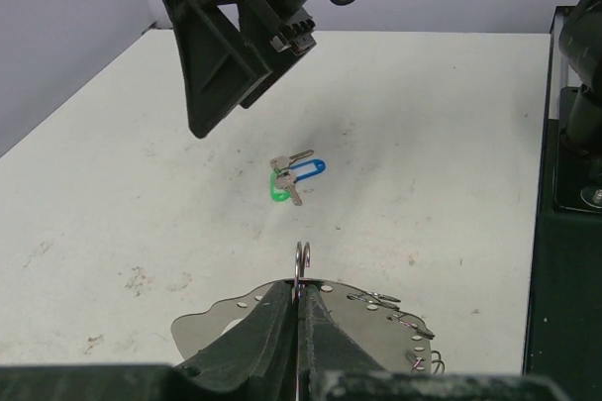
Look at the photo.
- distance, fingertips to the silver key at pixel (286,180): 0.34 meters
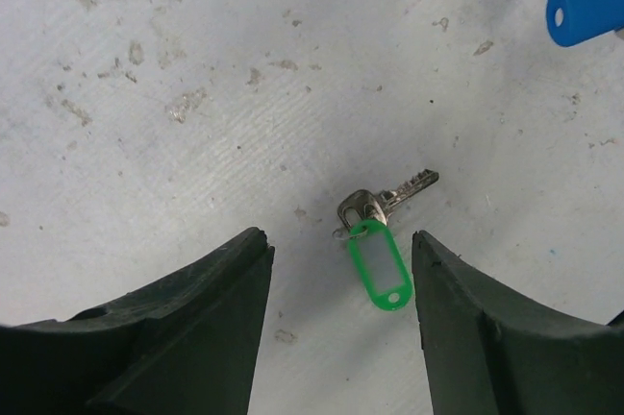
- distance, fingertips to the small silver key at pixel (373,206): 0.06 meters
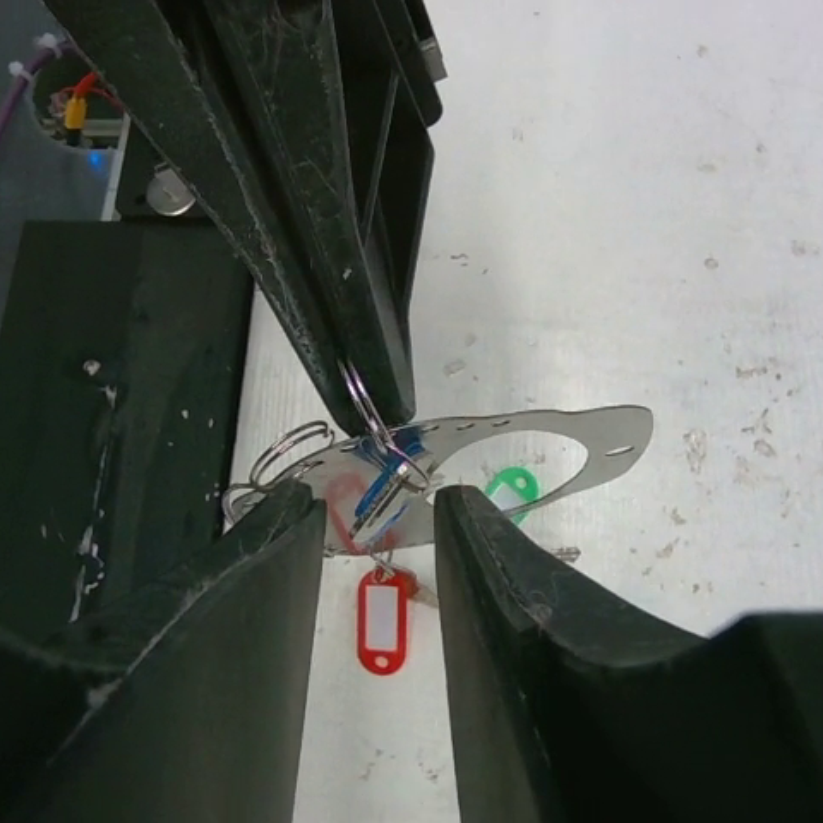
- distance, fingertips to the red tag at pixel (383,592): 0.21 meters
